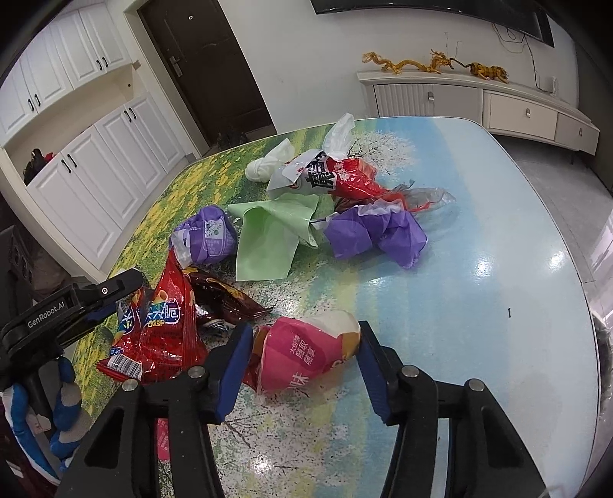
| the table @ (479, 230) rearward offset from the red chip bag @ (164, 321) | 2.4 cm |
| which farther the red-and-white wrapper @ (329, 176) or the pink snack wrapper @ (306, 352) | The red-and-white wrapper |
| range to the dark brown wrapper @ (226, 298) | 15.1 cm |
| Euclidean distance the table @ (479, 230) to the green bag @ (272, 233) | 16.3 cm |
